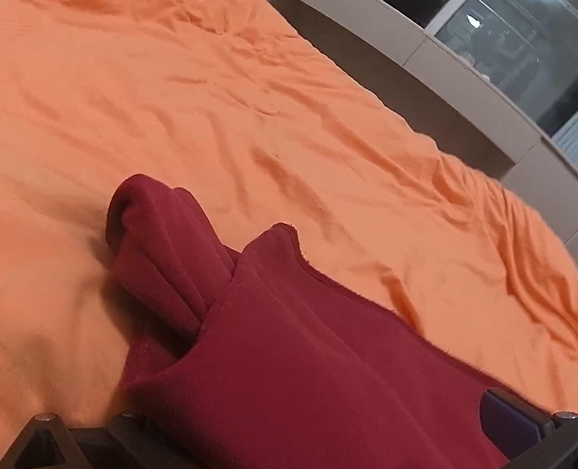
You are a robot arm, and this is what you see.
Let me know the depth of pixel (x=353, y=32). Use mm. Format: JSON
Answer: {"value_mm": 1614}
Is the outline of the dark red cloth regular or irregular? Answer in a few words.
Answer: Irregular, with folds and bumps
Estimate how far from the lens pixel (x=283, y=197) is. Use mm. Format: JSON
Answer: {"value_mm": 452}
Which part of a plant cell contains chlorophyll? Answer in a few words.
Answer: The chloroplasts
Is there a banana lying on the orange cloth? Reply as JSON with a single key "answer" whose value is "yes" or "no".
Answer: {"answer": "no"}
Is the spot seen at (x=156, y=245) or is the sheet seen at (x=128, y=85) the farther one from the camera? Format: JSON
Answer: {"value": "sheet"}
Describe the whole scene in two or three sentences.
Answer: A crumpled dark red piece of fabric lies on a wrinkled orange cloth surface. Dark gripper parts show at the bottom corners of the view. At the upper right, beyond the orange cloth, there is a pale grey edge and a glassy or reflective area.
